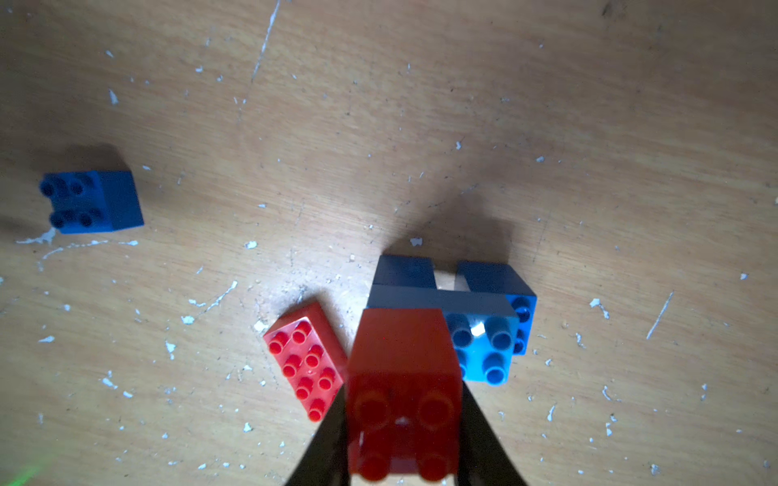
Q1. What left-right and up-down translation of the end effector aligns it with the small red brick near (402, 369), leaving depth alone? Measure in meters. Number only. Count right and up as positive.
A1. [0.002, 0.030]

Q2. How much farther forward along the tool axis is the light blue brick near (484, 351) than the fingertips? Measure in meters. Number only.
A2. 0.019

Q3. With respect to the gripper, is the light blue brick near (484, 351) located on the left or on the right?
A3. right

